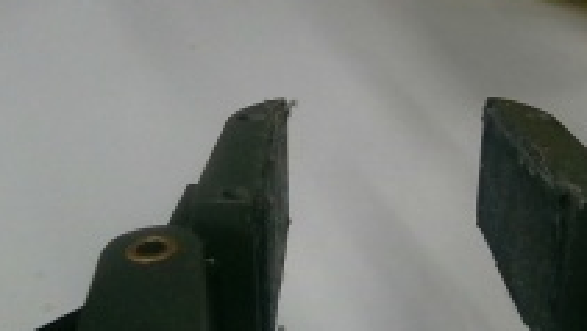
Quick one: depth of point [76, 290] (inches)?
~6.7 in.
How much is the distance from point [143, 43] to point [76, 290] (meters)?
~0.084 m.
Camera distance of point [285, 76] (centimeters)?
~18.5 cm.
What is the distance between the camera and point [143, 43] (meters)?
~0.207 m.
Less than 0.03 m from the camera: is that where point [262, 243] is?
No.
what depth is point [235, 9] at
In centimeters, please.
~20.3 cm.
